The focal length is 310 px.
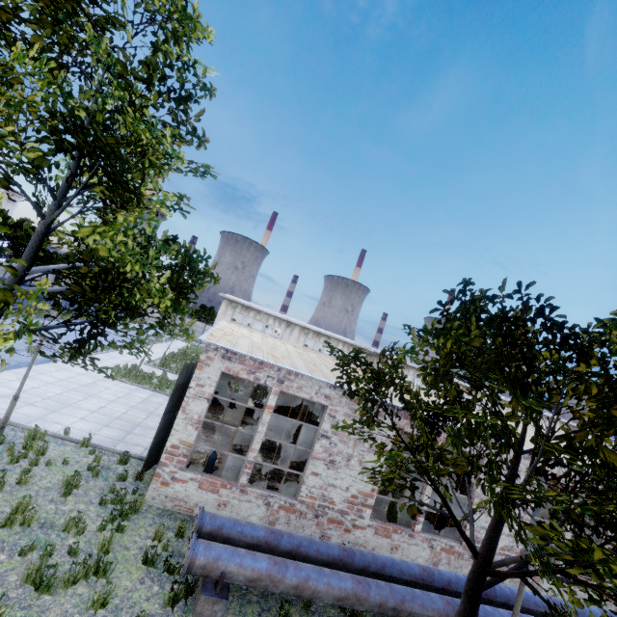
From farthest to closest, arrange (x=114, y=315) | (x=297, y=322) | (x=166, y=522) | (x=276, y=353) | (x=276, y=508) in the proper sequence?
(x=297, y=322), (x=276, y=353), (x=276, y=508), (x=166, y=522), (x=114, y=315)

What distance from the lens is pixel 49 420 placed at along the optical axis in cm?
1176

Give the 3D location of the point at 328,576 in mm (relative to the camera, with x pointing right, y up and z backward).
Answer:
(436, -5922, -6805)

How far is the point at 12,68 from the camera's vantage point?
5.38m

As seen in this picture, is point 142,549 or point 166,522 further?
point 166,522

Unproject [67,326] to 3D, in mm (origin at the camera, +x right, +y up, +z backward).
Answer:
(-4550, -337, -5836)

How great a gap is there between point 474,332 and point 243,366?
22.5ft

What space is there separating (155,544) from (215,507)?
6.47 ft

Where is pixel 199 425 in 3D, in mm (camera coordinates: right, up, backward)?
(-3356, -3592, -9461)

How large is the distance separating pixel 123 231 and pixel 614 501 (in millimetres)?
9123

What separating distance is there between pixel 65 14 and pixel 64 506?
416 inches

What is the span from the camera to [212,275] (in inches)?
307

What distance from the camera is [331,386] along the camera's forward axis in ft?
33.9

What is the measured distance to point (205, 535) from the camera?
23.5ft

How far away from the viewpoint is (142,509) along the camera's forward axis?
850 centimetres

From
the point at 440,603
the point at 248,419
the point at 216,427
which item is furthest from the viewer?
the point at 248,419

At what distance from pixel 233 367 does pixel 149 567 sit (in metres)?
5.01

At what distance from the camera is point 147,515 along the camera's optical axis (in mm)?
8609

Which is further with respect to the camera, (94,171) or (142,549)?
(142,549)

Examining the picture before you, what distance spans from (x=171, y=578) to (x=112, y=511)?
2.37 m

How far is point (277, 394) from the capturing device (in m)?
9.98

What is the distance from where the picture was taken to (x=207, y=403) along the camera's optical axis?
9.55 metres

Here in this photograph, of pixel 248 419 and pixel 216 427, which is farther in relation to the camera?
pixel 248 419
